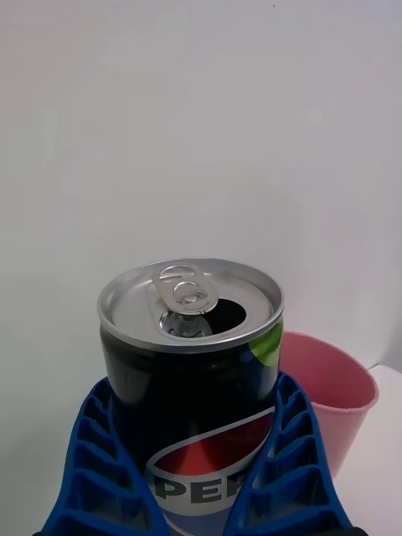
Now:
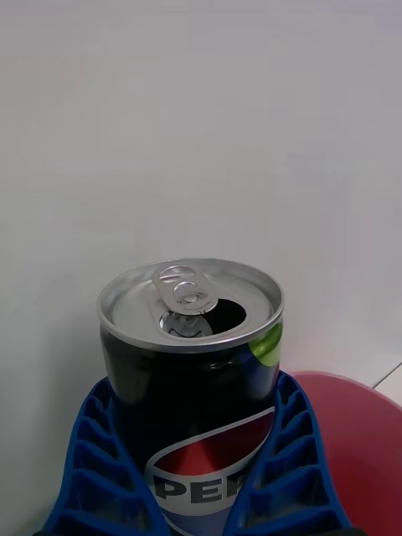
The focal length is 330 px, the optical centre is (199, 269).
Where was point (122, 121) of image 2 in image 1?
[193, 166]
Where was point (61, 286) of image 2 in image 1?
[160, 238]
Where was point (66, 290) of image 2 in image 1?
[161, 240]
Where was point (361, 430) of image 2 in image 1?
[323, 373]
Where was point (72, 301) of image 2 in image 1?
[163, 247]
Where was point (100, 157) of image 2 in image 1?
[183, 181]
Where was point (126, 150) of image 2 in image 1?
[193, 179]
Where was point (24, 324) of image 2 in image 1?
[143, 254]
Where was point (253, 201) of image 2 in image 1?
[249, 208]
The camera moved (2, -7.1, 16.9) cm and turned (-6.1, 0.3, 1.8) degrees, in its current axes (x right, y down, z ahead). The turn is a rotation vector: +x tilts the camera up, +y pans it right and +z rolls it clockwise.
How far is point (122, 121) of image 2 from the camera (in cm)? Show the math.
Match in image 1: (193, 166)
Lens distortion: small
With the camera's turn undone = (193, 166) rotated by (6.1, -0.3, -1.8) degrees = (187, 126)
Disparity in x = 187 - 122 = 65 px
Pixels from centre = 187 - 199 = -12 px
Depth = (focal length * move right - pixels from centre * move ahead) / disparity = (330 * 2 - (-12) * 16.9) / 65 = (660 - (-202.8)) / 65 = 862.8 / 65 = 13.3 cm
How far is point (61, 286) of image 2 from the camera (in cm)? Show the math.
Match in image 1: (160, 238)
Lens distortion: small
With the camera's turn undone = (160, 238) rotated by (6.1, -0.3, -1.8) degrees = (156, 203)
Disparity in x = 156 - 61 = 95 px
Pixels from centre = 156 - 199 = -43 px
Depth = (focal length * move right - pixels from centre * move ahead) / disparity = (330 * 2 - (-43) * 16.9) / 95 = (660 - (-726.7)) / 95 = 1386.7 / 95 = 14.6 cm
